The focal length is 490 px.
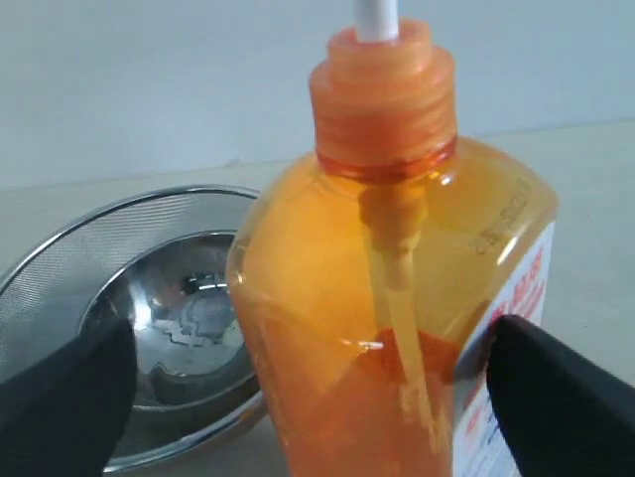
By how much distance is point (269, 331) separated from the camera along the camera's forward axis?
122mm

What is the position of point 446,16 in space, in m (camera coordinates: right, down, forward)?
(0.119, -0.184, 0.450)

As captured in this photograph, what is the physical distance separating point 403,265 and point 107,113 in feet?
1.605

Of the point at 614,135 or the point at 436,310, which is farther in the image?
the point at 614,135

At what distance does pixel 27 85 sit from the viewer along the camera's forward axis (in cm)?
50.1

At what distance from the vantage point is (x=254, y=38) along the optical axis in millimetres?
466

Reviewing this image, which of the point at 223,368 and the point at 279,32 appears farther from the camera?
the point at 279,32

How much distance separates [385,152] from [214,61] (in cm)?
41.4

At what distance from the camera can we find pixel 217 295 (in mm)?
357

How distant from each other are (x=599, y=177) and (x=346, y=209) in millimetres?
414

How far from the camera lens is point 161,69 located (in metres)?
0.487

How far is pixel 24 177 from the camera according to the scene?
1.879 ft

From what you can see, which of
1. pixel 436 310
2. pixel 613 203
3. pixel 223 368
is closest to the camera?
pixel 436 310

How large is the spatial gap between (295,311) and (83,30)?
45.4 centimetres

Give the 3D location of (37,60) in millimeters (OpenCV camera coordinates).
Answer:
(-273, -155, 484)

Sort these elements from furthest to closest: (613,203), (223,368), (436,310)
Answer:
(613,203) → (223,368) → (436,310)

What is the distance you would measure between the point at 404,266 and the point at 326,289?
19 millimetres

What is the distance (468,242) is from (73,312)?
0.324 m

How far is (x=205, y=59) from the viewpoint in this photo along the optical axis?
1.576 ft

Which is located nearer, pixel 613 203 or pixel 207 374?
pixel 207 374

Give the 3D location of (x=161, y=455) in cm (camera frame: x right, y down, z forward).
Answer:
(-7.1, 10.8, 22.5)

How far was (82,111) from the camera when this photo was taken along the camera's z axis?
51.8 centimetres

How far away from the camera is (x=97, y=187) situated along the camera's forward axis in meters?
0.573
